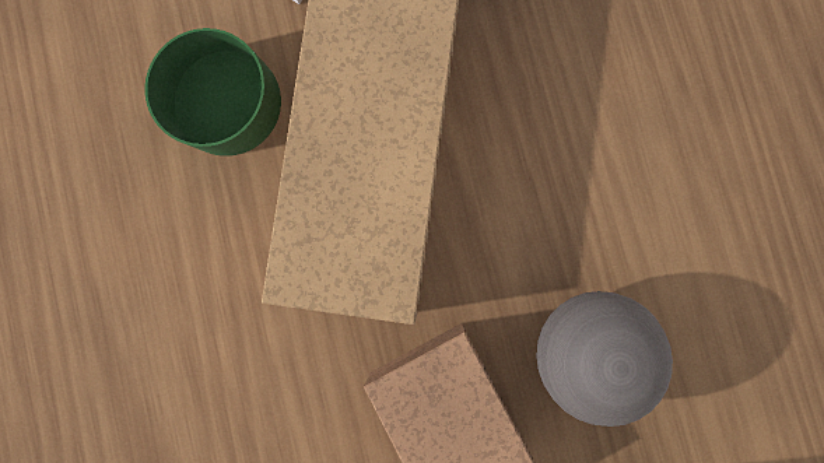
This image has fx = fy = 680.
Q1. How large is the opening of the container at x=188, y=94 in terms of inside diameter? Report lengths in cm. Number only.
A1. 6.1

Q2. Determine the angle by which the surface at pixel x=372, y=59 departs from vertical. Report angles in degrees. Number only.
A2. 90

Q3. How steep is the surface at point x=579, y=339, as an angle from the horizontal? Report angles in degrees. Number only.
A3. 39

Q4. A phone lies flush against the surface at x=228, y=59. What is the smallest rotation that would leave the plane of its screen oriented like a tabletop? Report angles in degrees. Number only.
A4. 1

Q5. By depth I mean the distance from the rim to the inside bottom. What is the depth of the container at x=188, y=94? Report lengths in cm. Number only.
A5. 3.8

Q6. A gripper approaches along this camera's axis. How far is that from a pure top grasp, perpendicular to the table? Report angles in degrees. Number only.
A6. 2

